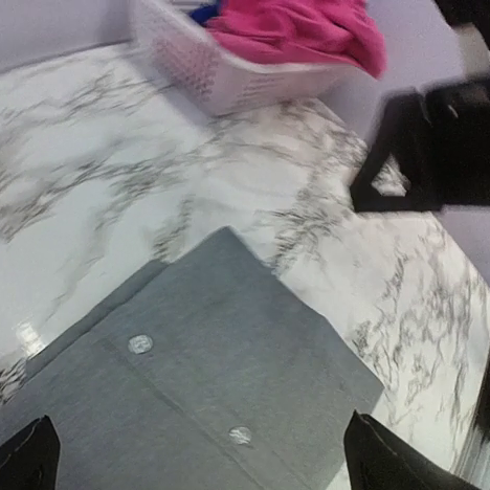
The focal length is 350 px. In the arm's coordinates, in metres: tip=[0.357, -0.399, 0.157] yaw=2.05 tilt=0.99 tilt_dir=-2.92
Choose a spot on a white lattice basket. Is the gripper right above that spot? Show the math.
White lattice basket: pixel (227, 84)
Where the gripper would land: (129, 439)
Offset right in the picture ~ 0.068 m
Offset up in the picture ~ 0.338 m
Picture right, in the arm's axes = (cos(yaw), sin(yaw)) = (cos(2.05), sin(2.05)) = (-0.461, 0.887)
Picture up, in the arm's axes = (-sin(yaw), cos(yaw)) = (-0.887, -0.461)
Move = offset right * picture right + offset up * picture up = 0.068 * (-0.461, 0.887) + 0.338 * (-0.887, -0.461) = (-0.331, -0.096) m
Goal = tip + move = (0.357, -0.399) + (-0.331, -0.096) = (0.026, -0.495) m
Distance to move = sqrt((-0.331)**2 + (-0.096)**2) = 0.345 m
Lined up (within 0.02 m)? 0.345 >= 0.02, so no
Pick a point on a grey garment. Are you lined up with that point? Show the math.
Grey garment: pixel (241, 356)
Where the gripper would land: (129, 439)
Offset right in the picture ~ 0.080 m
Offset up in the picture ~ 0.062 m
Picture right, in the arm's axes = (cos(yaw), sin(yaw)) = (cos(2.05), sin(2.05)) = (-0.461, 0.887)
Picture up, in the arm's axes = (-sin(yaw), cos(yaw)) = (-0.887, -0.461)
Move = offset right * picture right + offset up * picture up = 0.080 * (-0.461, 0.887) + 0.062 * (-0.887, -0.461) = (-0.092, 0.042) m
Goal = tip + move = (0.357, -0.399) + (-0.092, 0.042) = (0.265, -0.357) m
Distance to move = sqrt((-0.092)**2 + 0.042**2) = 0.101 m
Lined up (within 0.02 m)? 0.101 >= 0.02, so no
